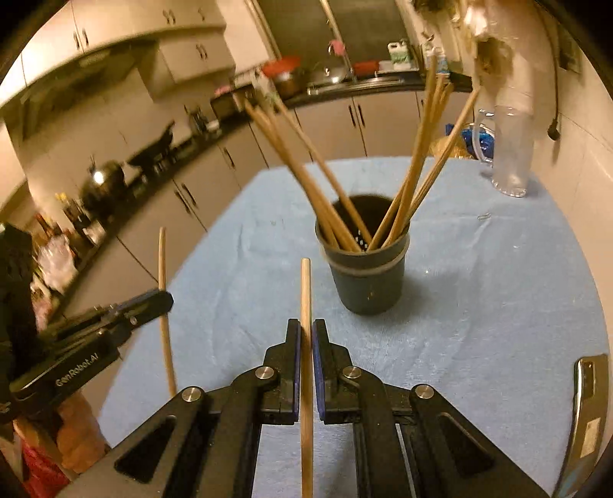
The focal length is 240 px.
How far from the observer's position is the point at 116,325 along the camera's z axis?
102 millimetres

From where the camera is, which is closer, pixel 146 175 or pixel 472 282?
pixel 472 282

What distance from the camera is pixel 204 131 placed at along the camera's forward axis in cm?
145.4

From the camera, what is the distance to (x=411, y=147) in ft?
3.798

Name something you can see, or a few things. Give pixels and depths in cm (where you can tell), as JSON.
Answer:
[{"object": "cup", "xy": [366, 276], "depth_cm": 18.3}, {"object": "clear plastic jug", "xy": [508, 153]}, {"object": "phone", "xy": [588, 410]}]

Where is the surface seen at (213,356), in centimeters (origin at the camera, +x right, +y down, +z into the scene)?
(-10.7, 11.2, 25.6)

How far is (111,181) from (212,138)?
613mm

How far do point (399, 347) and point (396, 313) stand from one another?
38mm

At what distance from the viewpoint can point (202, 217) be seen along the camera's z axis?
44.50 inches

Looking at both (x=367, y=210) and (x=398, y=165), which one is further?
(x=398, y=165)

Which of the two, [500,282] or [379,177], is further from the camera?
[379,177]

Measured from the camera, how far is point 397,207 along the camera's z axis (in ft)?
0.590

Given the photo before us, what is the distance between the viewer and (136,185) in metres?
1.033

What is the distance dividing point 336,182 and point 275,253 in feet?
0.569

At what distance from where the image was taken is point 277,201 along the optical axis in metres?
0.457

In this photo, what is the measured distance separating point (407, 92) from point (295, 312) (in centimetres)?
130.3

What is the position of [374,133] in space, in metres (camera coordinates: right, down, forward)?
(0.428, -0.766, 1.183)

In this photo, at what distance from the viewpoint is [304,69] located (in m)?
1.311
